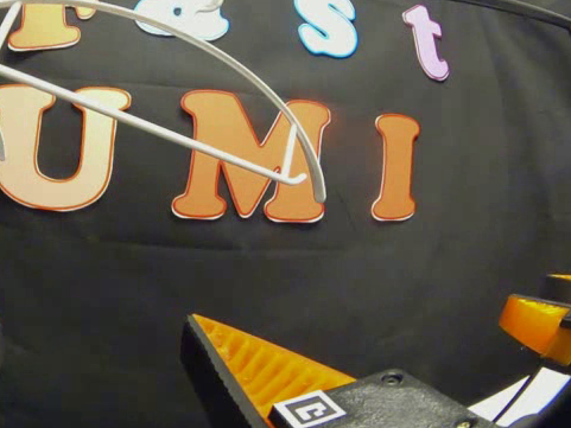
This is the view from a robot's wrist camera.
Which is closer to where the photo was taken from, the spot at pixel (254, 347) or the spot at pixel (400, 48)?

The spot at pixel (254, 347)

distance camera the spot at pixel (241, 235)
Answer in millimetres.

803mm

What is the depth value of the spot at pixel (126, 34)? Answer in millimetres.

703mm

What is the distance between the camera and the spot at pixel (84, 160)? Answer in millimetres.

684mm

Guess how far the spot at pixel (87, 119) is from the lens. Answer in millimetres.

676mm

What's the depth to the spot at pixel (140, 189)? Answer in millimetres.

728mm

Could you work out the distance between the spot at pixel (400, 48) and the spot at pixel (254, 347)? Answer in millimetres.

1019mm

